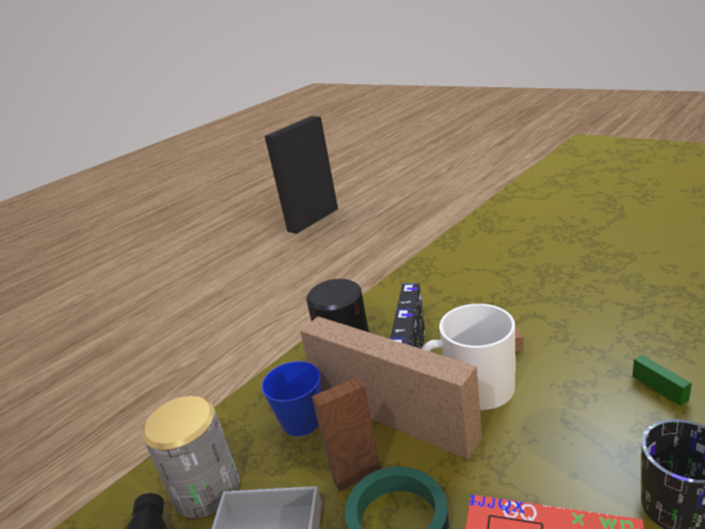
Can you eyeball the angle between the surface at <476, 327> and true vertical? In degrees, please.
1°
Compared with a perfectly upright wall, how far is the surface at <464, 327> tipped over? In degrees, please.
1°
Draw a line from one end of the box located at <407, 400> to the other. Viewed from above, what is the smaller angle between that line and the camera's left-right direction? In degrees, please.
37°
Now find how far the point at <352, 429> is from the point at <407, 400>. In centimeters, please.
8.1 centimetres
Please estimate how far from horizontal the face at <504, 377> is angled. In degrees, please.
89°
